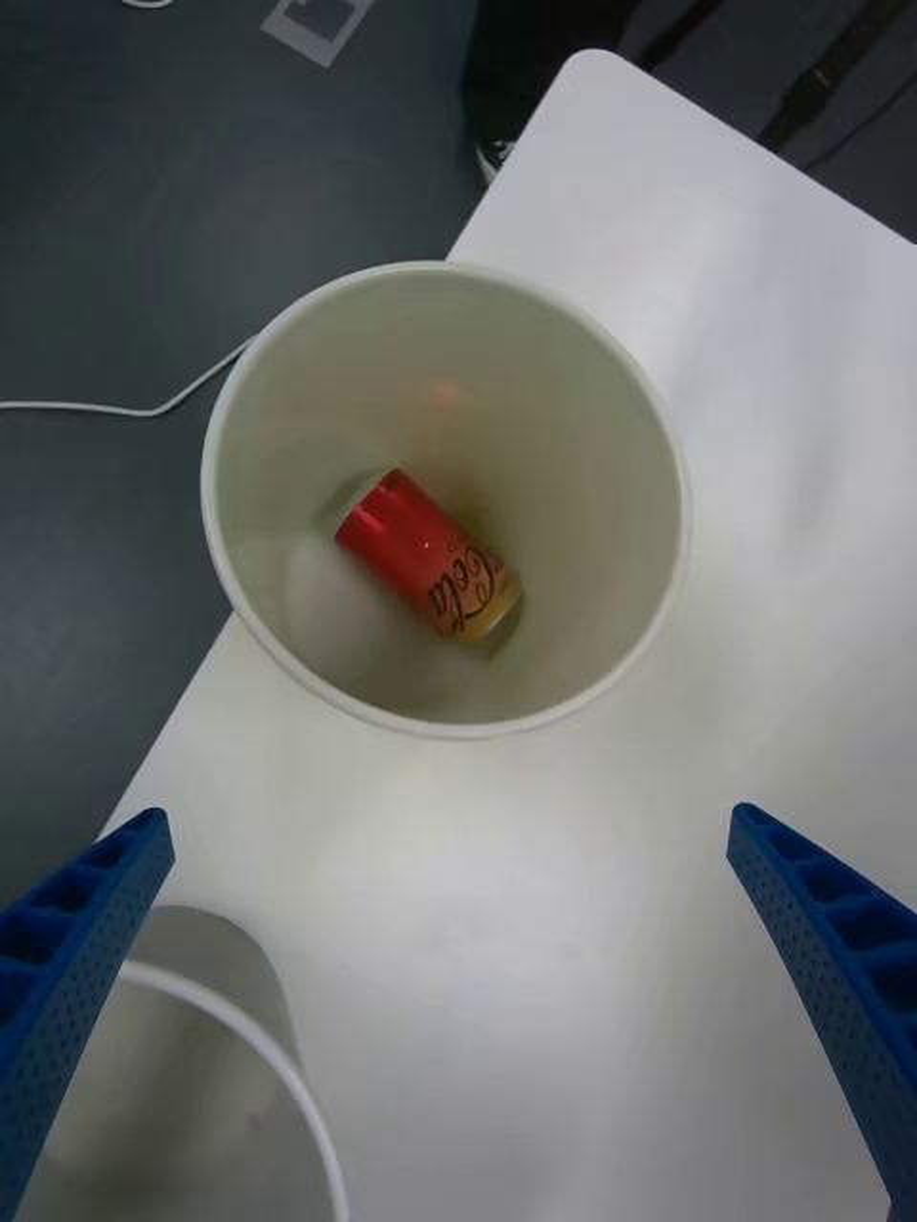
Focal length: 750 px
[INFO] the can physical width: 0.062m
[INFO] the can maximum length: 0.118m
